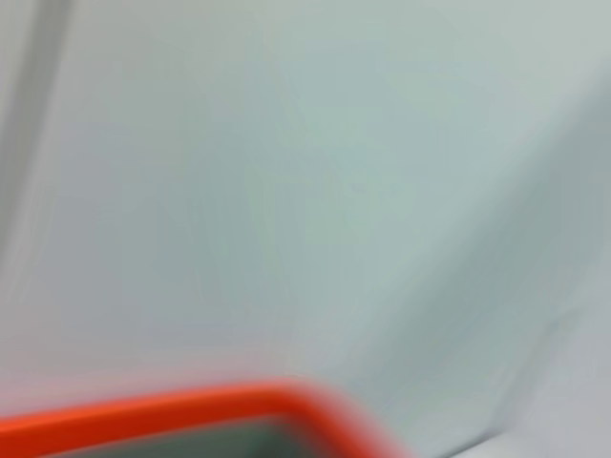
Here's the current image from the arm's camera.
In the actual world, the point at (x=555, y=52) is how far from the point at (x=404, y=197)? Answer in a sentence.
Answer:
I get 189 mm.
What's the z-distance of the point at (x=519, y=117) from the camera? Answer in a sentence.
Answer:
It's about 501 mm away.
Could you work out the distance between the point at (x=413, y=164) and the point at (x=519, y=117)? Tell me briefly.
Answer:
Close to 130 mm.
quick check: the point at (x=607, y=275) or the point at (x=347, y=44) closer to cam? Answer in a sentence.
Answer:
I'd say the point at (x=347, y=44).
What's the depth of the point at (x=404, y=197) in this frame? Tell me briefly.
Answer:
Around 449 mm.
What depth would a depth sensor at the camera report for the point at (x=413, y=164)? Tell me briefly.
Answer:
Maybe 436 mm.
Which is the more faraway one, the point at (x=555, y=52) or the point at (x=162, y=166)? Answer in a sentence.
Answer:
The point at (x=555, y=52) is the more distant one.
